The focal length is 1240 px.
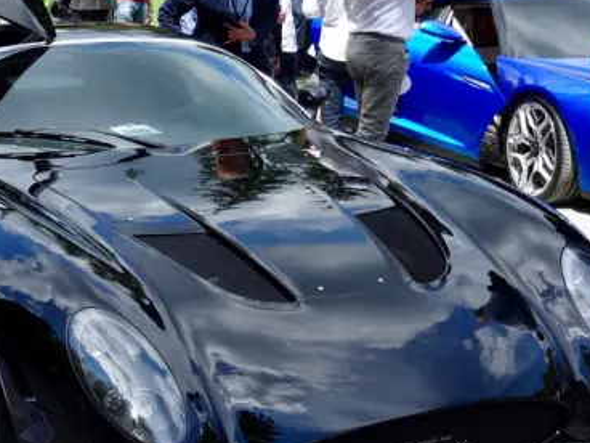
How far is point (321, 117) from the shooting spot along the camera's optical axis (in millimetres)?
8494

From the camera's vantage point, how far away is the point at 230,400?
3147 millimetres

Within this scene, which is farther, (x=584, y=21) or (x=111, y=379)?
(x=584, y=21)

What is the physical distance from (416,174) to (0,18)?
6.23 feet

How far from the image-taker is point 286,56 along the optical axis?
1041 cm

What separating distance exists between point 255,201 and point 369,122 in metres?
3.40

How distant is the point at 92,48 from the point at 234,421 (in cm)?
239

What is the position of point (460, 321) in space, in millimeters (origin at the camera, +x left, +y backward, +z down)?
(-467, -3553, 285)

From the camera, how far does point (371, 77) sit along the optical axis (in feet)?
23.8

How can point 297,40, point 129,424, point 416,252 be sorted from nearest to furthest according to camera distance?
1. point 129,424
2. point 416,252
3. point 297,40

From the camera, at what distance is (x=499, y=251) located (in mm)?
3944

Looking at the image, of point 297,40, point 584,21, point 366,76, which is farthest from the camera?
point 297,40

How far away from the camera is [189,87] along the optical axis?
4.98m

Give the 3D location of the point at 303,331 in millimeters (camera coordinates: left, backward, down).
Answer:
(-24, -3379, 299)

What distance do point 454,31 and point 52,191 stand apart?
4.77 metres

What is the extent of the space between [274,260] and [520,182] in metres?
4.66

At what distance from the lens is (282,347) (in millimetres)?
3315

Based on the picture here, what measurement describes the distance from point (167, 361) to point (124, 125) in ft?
5.66

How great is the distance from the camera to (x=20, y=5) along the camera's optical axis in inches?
202

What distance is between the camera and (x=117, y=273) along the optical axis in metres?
3.43

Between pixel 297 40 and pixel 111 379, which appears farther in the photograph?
pixel 297 40

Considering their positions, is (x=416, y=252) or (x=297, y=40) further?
(x=297, y=40)

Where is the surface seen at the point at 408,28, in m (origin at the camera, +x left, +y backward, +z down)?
(-0.63, -7.15, -1.09)
